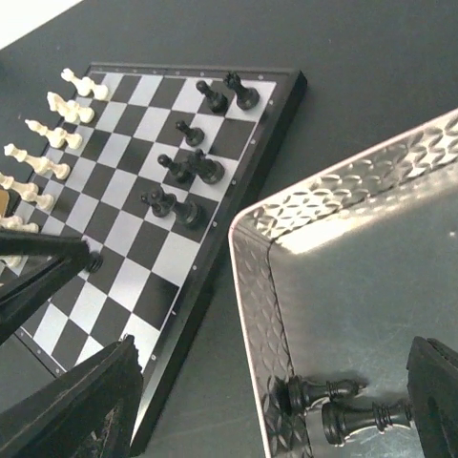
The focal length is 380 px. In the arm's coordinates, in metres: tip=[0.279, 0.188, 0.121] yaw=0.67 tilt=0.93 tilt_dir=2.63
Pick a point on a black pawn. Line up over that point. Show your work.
Black pawn: at (246, 99)
Going straight down, the gripper lands at: (374, 370)
Error right in the picture ≈ -0.065 m
Error up in the picture ≈ 0.182 m
Picture right, in the arm's axes = (cos(yaw), sin(yaw)) = (cos(0.67), sin(0.67)) = (0.784, 0.621)
Picture up, in the arm's axes = (-sin(yaw), cos(yaw)) = (-0.621, 0.784)
Move = error right · picture right + error up · picture up = -0.065 · (0.784, 0.621) + 0.182 · (-0.621, 0.784) = (-0.164, 0.102) m
Target = tip + move = (0.279, 0.188) + (-0.164, 0.102) = (0.115, 0.290) m
Distance to move = √((-0.164)² + 0.102²) = 0.193 m
Lined up already (within 0.02 m)? 0.193 ≥ 0.02, so no
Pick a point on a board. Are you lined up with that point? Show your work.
Board: at (147, 293)
Going straight down, the gripper lands at: (374, 370)
Error right in the picture ≈ -0.148 m
Error up in the picture ≈ 0.052 m
Picture right, in the arm's axes = (cos(yaw), sin(yaw)) = (cos(0.67), sin(0.67)) = (0.784, 0.621)
Picture up, in the arm's axes = (-sin(yaw), cos(yaw)) = (-0.621, 0.784)
Move = error right · picture right + error up · picture up = -0.148 · (0.784, 0.621) + 0.052 · (-0.621, 0.784) = (-0.148, -0.051) m
Target = tip + move = (0.279, 0.188) + (-0.148, -0.051) = (0.131, 0.137) m
Distance to move = √((-0.148)² + (-0.051)²) = 0.157 m
Lined up (within 0.02 m)? 0.157 ≥ 0.02, so no
